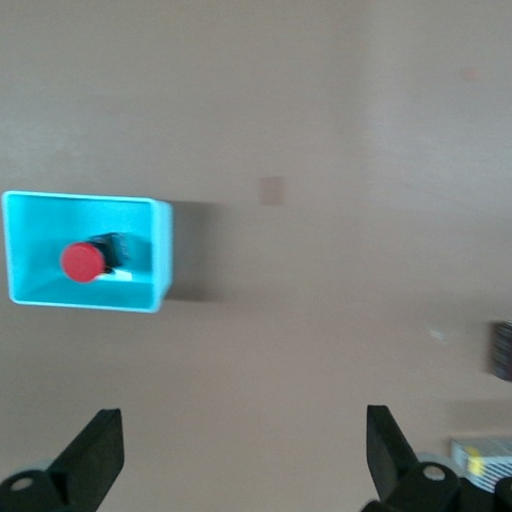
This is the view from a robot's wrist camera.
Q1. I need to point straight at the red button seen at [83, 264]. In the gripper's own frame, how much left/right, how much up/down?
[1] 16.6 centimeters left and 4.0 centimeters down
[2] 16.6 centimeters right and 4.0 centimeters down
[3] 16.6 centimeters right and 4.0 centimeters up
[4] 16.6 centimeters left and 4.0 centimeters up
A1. [4]

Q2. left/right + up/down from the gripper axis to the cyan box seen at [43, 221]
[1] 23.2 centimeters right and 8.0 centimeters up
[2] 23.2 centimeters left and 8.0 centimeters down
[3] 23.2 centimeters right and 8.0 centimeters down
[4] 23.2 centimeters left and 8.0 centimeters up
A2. [4]

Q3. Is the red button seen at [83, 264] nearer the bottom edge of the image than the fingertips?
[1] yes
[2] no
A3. [2]

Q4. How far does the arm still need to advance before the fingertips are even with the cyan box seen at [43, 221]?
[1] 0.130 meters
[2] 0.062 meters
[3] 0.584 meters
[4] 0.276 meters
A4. [4]

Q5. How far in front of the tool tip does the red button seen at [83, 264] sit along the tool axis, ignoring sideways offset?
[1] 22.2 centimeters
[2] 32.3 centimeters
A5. [1]

